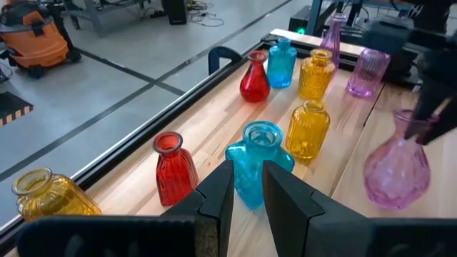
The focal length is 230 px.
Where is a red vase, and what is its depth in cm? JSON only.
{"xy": [176, 177], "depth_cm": 30.3}
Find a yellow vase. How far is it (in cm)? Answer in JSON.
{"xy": [318, 68], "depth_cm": 48.7}
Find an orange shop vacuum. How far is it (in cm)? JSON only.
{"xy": [33, 35], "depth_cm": 211.1}
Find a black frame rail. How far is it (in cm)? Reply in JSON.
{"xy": [89, 175], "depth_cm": 36.0}
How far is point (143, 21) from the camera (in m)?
3.409
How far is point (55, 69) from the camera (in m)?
2.380
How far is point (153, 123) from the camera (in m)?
0.455
